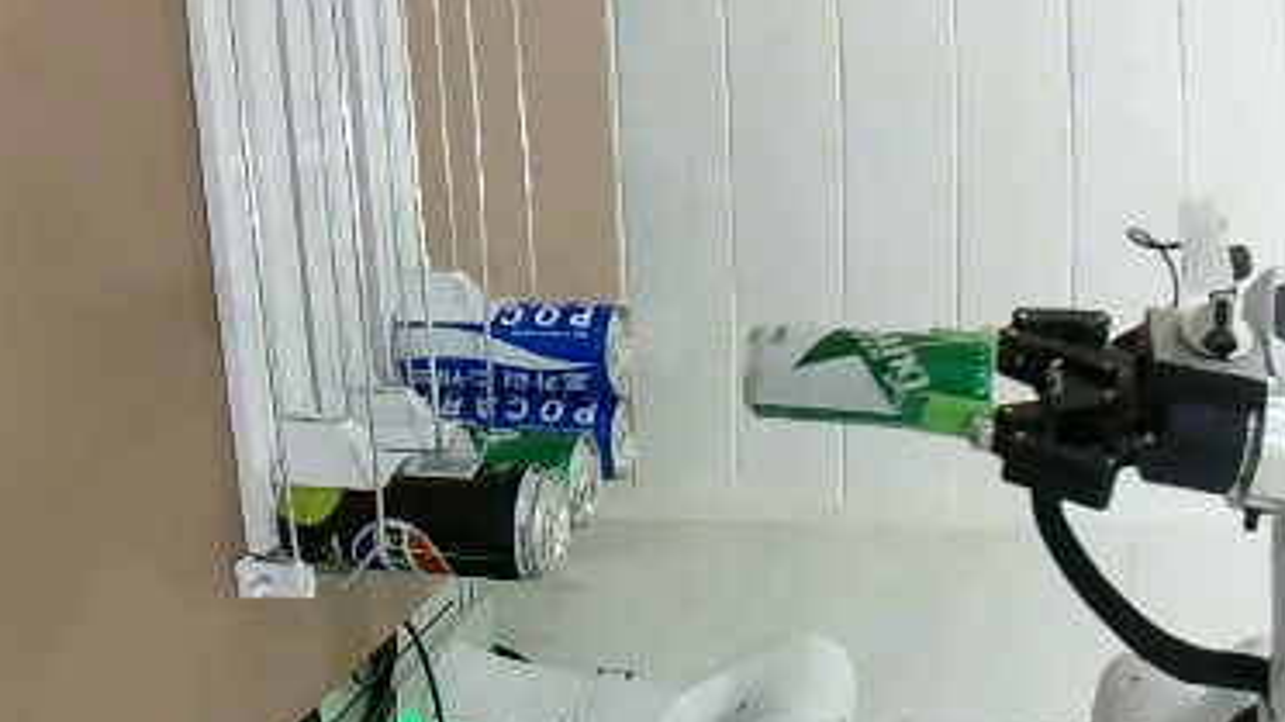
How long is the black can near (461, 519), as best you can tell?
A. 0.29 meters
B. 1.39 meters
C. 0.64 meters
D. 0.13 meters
D

